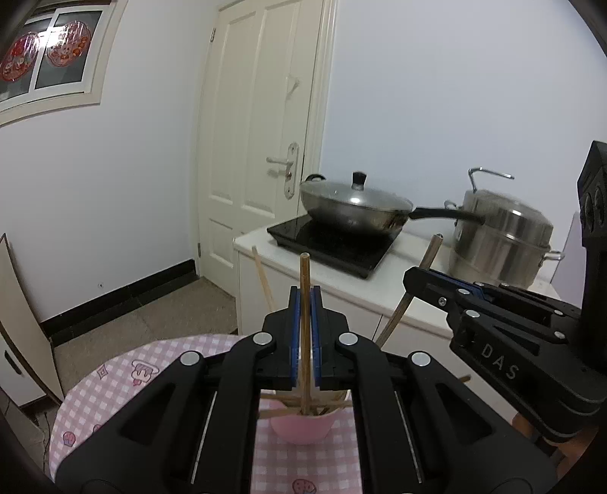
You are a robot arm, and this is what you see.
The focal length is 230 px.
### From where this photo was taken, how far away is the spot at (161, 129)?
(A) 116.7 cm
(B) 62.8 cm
(A) 116.7 cm

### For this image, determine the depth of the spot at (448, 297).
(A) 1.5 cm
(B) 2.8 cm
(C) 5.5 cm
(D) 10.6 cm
(D) 10.6 cm

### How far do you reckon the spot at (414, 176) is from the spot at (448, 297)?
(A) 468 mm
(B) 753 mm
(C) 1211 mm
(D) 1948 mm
(B) 753 mm

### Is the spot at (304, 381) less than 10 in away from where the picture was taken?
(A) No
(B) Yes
(B) Yes

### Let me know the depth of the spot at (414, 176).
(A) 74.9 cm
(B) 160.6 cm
(A) 74.9 cm

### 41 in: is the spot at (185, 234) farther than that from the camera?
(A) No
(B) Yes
(B) Yes

